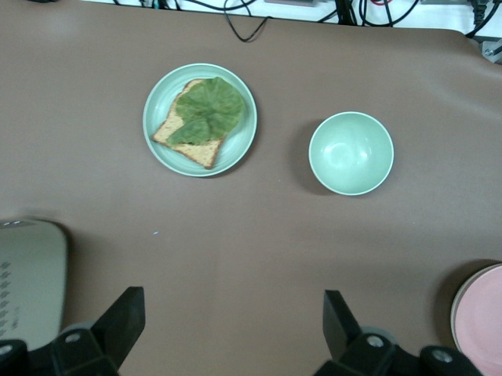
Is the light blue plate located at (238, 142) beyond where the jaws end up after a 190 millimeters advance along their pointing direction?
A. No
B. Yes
B. Yes
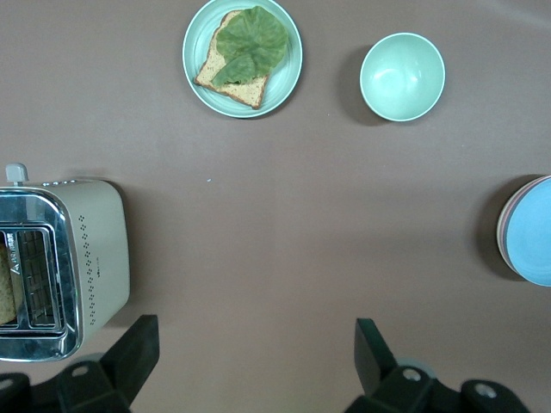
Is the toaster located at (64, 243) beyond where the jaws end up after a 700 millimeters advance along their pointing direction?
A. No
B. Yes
A. No
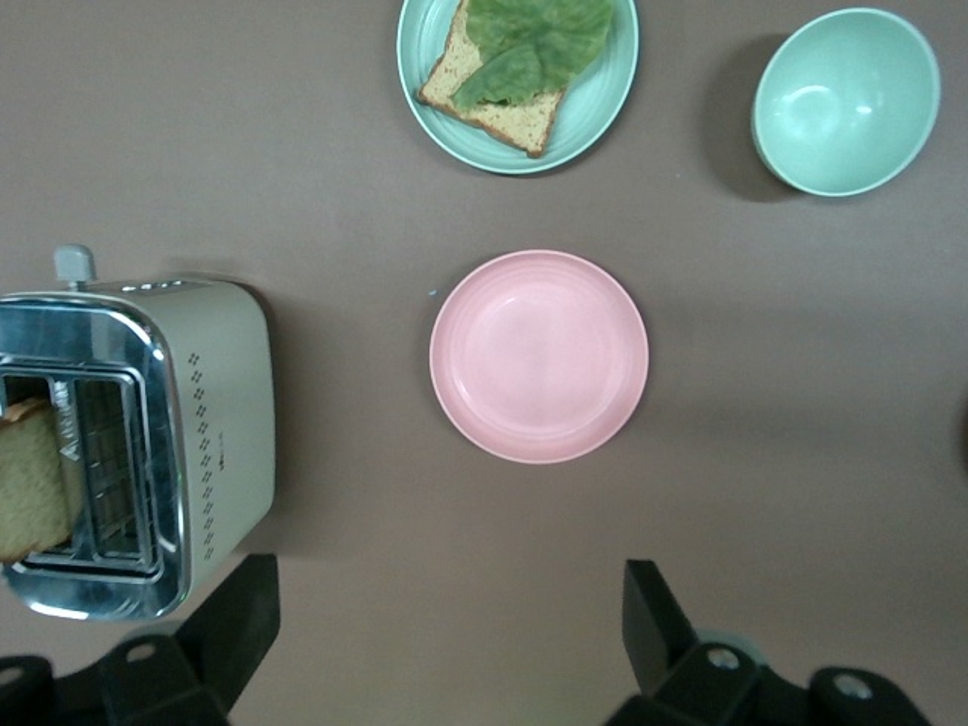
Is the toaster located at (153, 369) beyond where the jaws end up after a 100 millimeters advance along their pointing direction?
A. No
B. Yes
B. Yes
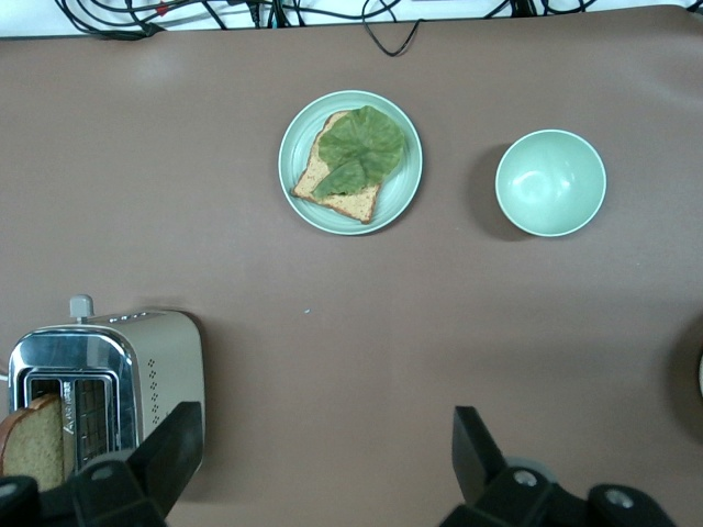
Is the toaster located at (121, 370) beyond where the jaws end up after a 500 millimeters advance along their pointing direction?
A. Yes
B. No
B. No
